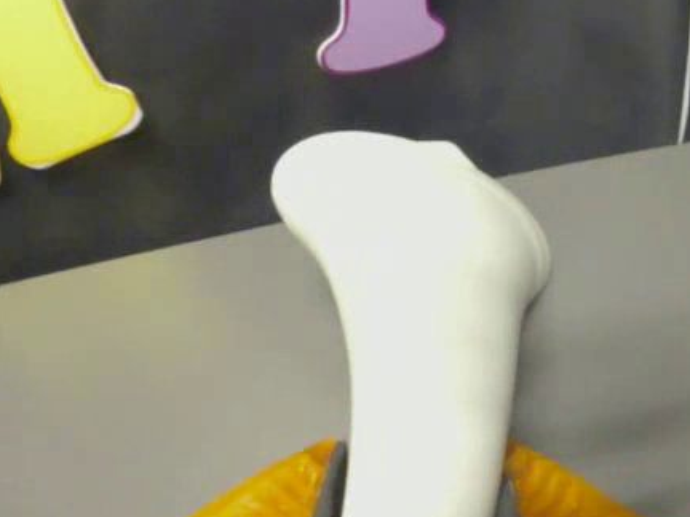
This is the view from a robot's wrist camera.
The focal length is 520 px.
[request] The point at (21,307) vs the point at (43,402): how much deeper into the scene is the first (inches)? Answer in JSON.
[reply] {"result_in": 2.8}
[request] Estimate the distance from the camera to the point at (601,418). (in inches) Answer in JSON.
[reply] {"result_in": 5.5}
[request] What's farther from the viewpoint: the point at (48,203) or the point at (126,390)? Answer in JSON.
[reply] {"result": "point at (48,203)"}
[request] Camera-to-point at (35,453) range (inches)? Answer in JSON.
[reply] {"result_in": 7.2}
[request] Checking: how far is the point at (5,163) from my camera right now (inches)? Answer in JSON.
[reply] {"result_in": 17.4}
